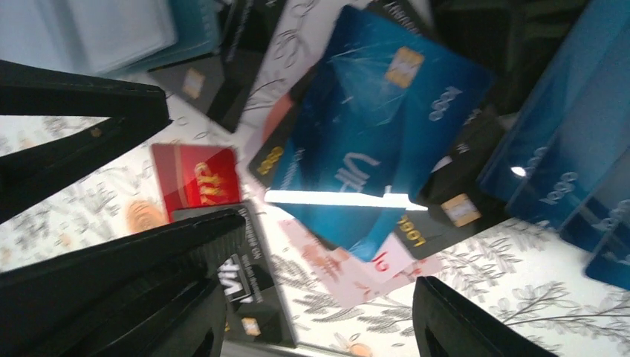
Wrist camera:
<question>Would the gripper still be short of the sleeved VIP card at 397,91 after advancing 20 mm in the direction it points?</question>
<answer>yes</answer>
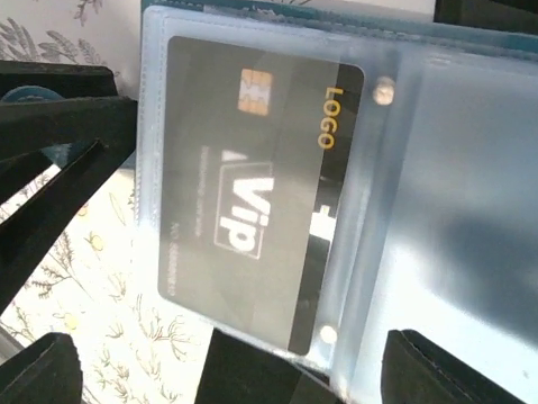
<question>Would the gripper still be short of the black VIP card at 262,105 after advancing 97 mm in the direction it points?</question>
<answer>no</answer>
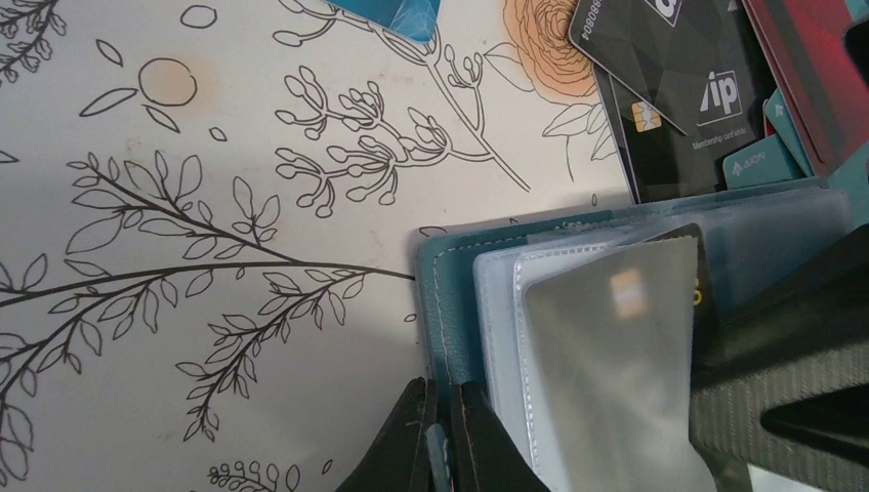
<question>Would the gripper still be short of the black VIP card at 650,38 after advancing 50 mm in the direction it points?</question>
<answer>yes</answer>
